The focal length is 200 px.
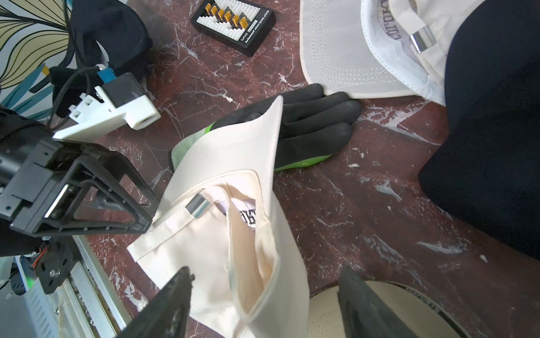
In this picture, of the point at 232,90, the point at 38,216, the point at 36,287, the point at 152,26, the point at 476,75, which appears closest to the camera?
the point at 38,216

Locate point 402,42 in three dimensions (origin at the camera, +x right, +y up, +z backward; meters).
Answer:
(0.143, 0.128, -0.213)

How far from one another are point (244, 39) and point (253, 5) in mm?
58

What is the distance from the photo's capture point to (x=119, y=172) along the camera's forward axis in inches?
9.38

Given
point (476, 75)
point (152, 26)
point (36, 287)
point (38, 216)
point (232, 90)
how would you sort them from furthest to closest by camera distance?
point (152, 26), point (36, 287), point (232, 90), point (476, 75), point (38, 216)

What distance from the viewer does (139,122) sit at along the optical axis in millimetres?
215

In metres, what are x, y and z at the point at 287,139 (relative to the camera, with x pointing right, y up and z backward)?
(0.020, 0.033, -0.231)

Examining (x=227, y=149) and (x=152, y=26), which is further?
(x=152, y=26)

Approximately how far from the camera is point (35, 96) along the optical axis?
1.489ft

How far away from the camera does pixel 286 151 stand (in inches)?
8.90

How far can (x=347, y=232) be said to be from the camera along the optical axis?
0.206 metres

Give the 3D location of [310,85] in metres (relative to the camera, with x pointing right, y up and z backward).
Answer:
(0.049, 0.097, -0.243)

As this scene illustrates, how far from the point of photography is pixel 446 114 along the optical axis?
0.205 m

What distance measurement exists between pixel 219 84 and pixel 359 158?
228 millimetres

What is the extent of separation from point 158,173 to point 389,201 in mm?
310

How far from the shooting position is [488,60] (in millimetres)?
180

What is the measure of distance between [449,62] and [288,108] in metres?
0.161

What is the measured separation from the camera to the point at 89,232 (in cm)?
16.8

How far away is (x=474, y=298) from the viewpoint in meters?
0.170

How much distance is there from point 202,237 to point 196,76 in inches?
9.77

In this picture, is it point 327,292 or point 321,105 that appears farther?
point 321,105

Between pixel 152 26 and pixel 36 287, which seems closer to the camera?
pixel 36 287

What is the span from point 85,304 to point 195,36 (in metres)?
0.436
